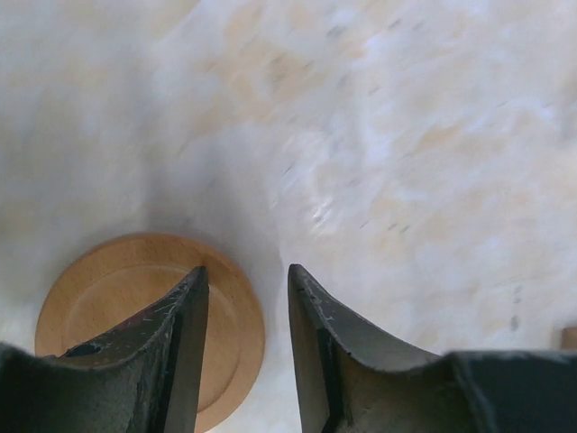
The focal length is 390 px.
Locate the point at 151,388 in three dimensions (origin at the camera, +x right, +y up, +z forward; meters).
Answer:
(-0.023, -0.029, 0.063)

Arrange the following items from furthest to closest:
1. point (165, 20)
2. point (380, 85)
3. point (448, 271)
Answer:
point (448, 271)
point (380, 85)
point (165, 20)

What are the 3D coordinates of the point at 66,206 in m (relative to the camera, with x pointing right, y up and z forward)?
(-0.084, 0.004, 0.141)

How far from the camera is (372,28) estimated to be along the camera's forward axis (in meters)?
0.15

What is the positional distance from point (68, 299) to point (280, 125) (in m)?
0.11

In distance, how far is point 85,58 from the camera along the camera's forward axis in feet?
0.44

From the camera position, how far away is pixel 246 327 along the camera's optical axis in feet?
0.53

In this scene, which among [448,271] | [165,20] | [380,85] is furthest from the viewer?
[448,271]

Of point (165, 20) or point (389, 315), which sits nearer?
point (165, 20)

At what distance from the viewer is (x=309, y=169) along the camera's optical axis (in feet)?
0.52

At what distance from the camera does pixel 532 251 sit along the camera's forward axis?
0.609 ft

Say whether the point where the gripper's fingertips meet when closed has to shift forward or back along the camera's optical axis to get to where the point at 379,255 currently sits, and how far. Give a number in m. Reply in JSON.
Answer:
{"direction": "forward", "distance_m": 0.023}

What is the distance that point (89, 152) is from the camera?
140 mm

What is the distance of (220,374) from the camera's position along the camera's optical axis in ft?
0.53

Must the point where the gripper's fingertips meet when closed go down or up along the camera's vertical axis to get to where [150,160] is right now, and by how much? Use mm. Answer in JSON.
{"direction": "up", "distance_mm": 43}

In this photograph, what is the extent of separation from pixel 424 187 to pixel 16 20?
167 millimetres

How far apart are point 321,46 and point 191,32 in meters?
0.05

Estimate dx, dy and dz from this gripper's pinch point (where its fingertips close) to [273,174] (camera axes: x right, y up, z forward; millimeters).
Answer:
(9, 38, 7)

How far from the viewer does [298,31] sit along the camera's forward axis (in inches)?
5.83

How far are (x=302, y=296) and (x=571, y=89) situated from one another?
15.4 centimetres

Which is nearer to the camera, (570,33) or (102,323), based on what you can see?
(102,323)

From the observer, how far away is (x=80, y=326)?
0.485ft

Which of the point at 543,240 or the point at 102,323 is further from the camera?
the point at 543,240

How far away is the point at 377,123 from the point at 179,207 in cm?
8.6

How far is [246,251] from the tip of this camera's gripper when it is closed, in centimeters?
1.3

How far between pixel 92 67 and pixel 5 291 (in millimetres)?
92

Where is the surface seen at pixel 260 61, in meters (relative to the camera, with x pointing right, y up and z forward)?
(-0.011, 0.058, 0.147)
